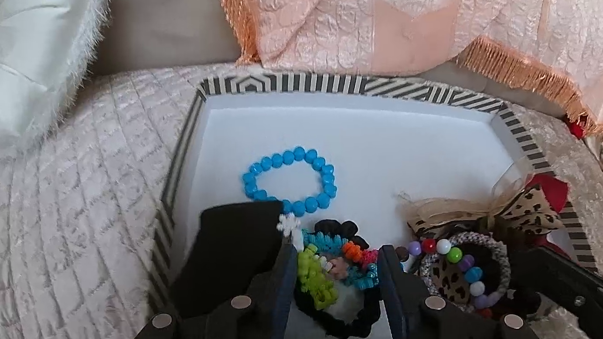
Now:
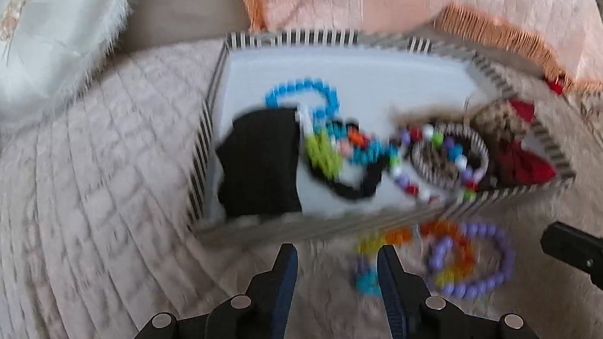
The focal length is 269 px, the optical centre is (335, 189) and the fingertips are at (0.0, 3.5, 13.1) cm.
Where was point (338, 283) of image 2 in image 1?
out of view
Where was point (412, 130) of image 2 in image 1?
[424, 242]
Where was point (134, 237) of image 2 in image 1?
out of view
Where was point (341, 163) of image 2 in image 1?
[332, 290]
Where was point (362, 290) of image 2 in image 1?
out of view
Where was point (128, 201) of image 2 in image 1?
[93, 293]
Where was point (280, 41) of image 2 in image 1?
[268, 87]
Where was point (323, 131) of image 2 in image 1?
[312, 245]
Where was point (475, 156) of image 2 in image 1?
[494, 272]
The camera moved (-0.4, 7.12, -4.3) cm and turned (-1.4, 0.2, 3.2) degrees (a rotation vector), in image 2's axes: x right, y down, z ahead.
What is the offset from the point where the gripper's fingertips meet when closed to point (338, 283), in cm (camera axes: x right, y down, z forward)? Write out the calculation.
Same point in image 1: out of view, so can't triangulate
Estimated depth ≈ 15.0 cm
Right of the camera ≈ 0.2 cm
Down from the camera ≈ 5.5 cm
From the fingertips = (right, down, depth) − fingertips = (0.2, 5.5, 15.0) − (0.0, 3.5, 13.1) = (0.2, 2.0, 1.9) cm
Between the fingers? no
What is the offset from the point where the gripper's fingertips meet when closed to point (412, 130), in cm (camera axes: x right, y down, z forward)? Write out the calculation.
Same point in image 1: (424, 242)
Lens distortion: small
Corrected for the turn = (424, 242) rotated by (1.4, -0.2, -3.2) degrees = (425, 230)
Disparity in y = 230 − 130 = 100 px
Pixels from centre = 230 − 189 = 41 px
Depth = (focal length × move down − pixels from centre × move ahead) / disparity = (269 × 7.12 − 41 × (-4.3)) / 100 = (1915.28 − (-176.3)) / 100 = 2091.58 / 100 = 20.9 cm
Right of the camera ≈ 6.3 cm
Down from the camera ≈ -4.8 cm
From the fingertips = (right, down, depth) − fingertips = (6.3, -4.8, 20.9) − (0.0, 3.5, 13.1) = (6.3, -8.3, 7.8) cm
Between the fingers? no
